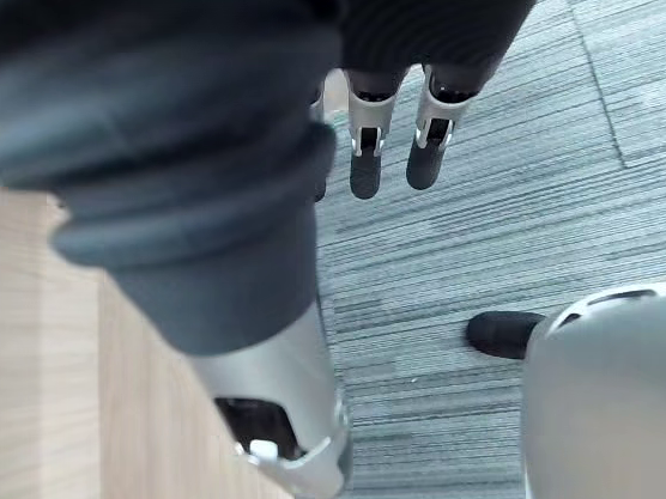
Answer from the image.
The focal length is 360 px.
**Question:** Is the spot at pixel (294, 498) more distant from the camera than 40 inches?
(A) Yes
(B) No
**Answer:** (B) No

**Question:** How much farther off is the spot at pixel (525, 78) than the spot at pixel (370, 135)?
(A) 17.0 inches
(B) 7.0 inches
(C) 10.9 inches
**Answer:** (A) 17.0 inches

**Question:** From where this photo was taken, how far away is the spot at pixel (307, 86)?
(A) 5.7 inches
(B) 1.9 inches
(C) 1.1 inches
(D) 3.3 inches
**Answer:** (B) 1.9 inches

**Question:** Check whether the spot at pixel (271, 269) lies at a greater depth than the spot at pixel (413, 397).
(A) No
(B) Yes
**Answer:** (A) No

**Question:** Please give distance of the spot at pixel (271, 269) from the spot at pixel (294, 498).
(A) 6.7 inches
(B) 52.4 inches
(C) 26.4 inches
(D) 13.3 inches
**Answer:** (C) 26.4 inches

